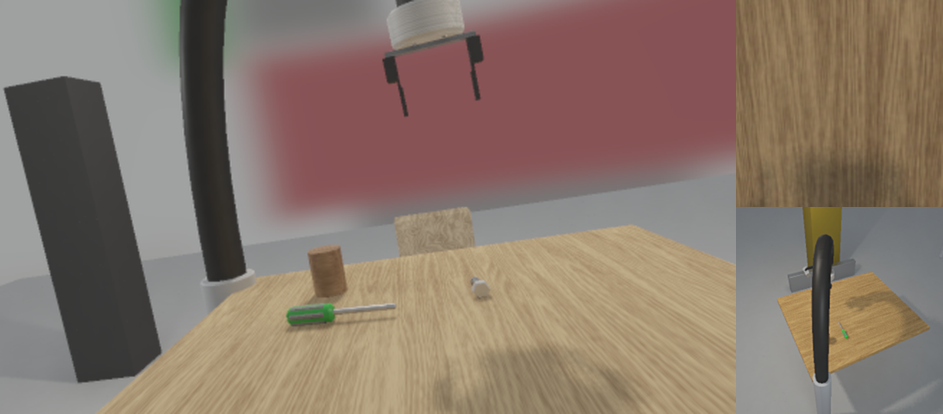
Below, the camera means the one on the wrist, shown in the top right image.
### Which one is more in the foreground, point (917, 3) or point (804, 168)?
Point (917, 3).

### Point (824, 165) is how far from the camera?
About 44 cm.

### How far away from the viewer does point (850, 65) sit?
About 40 cm.

